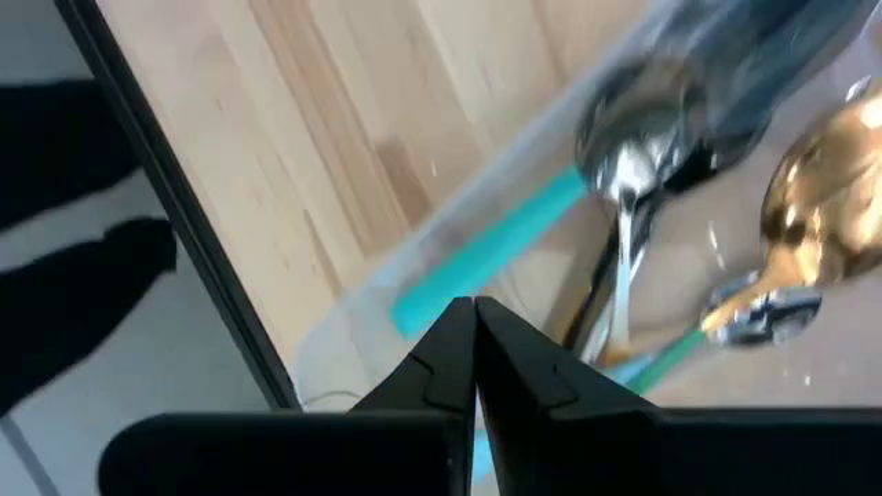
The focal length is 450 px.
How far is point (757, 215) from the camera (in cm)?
18.2
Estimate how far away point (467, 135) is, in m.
0.196
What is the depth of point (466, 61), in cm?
18.9
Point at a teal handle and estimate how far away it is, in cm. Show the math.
Pixel: (458, 277)
Edges: (477, 236), (501, 267)
Size in pixels = √((501 - 477)² + (267 - 236)²) = 39 px
True size ≈ 1.6 cm
Distance from the camera = focal length · true size / size in pixels = 450 · 1.6 / 39 = 18.5 cm
